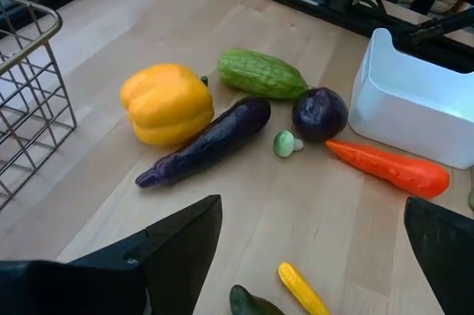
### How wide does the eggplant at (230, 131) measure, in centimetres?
3.1

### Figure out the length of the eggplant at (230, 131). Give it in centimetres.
14.4

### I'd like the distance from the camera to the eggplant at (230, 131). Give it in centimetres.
29.4

